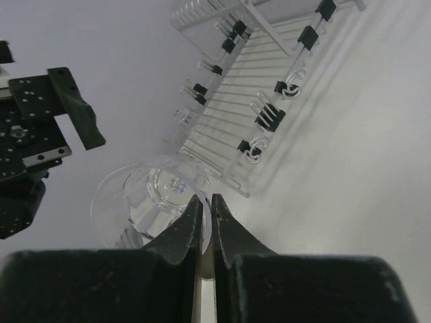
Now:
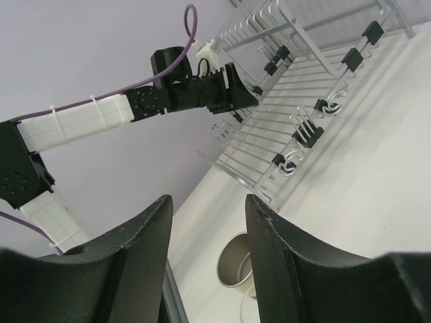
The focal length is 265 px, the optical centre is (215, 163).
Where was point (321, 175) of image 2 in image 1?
[286, 157]
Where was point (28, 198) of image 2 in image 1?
moved
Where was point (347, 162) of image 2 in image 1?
[309, 143]
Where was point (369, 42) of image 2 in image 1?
[323, 19]
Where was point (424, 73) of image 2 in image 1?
[375, 49]
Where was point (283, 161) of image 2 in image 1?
[248, 148]
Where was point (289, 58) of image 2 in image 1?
[247, 32]
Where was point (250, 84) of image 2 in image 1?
[209, 64]
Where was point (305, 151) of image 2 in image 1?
[269, 135]
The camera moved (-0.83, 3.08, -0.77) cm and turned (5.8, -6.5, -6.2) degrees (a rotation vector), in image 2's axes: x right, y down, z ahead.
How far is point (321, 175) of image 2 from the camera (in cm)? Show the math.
In image 1: (286, 157)
Lens distortion: small
Without the rotation = (286, 157) rotated by (-5.8, 6.5, 6.2) degrees = (319, 194)
Disparity in y = 194 - 175 = 19 px
Pixels from centre = 194 - 163 = 31 px
Depth = (focal length * move down - pixels from centre * move ahead) / disparity = (265 * 3.08 - 31 * (-0.77)) / 19 = (816.2 - (-23.87)) / 19 = 840.07 / 19 = 44.2 cm
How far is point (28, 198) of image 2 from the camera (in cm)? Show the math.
In image 1: it moved, so can't triangulate
Estimated depth ≈ 40.4 cm
